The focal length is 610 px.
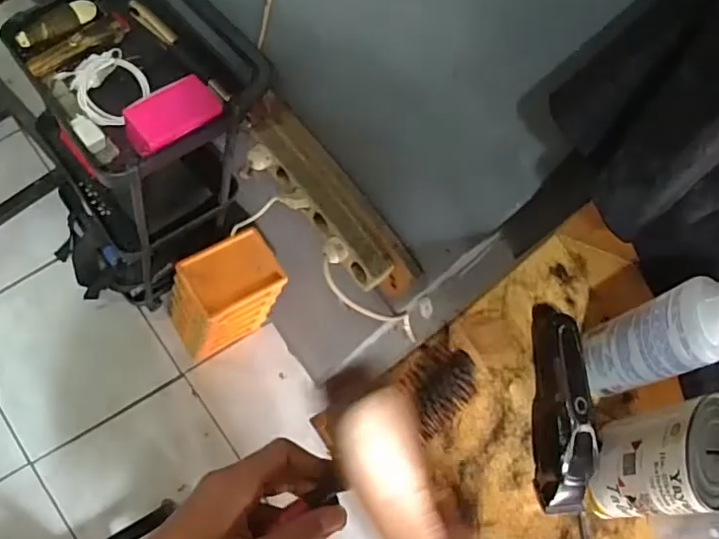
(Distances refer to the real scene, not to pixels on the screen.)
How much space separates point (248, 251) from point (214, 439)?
463 millimetres

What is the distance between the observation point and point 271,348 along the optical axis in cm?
140.2

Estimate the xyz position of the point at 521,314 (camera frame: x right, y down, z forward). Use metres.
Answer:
(0.150, 0.037, 0.537)

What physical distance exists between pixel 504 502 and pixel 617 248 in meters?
0.247

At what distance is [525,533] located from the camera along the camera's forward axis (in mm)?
471

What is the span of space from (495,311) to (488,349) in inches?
1.39

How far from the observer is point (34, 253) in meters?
1.233

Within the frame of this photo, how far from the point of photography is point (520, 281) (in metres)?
0.553

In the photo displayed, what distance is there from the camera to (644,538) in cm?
51.0

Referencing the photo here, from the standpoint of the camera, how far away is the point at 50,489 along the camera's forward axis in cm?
111.1

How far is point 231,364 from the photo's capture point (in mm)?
1353

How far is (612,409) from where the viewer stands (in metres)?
0.563

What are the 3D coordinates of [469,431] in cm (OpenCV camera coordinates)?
(9.7, 12.7, 48.4)

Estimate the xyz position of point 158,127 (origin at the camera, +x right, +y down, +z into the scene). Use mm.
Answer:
(-264, -195, 774)

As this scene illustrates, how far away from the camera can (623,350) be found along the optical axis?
476mm

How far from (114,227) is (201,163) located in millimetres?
207
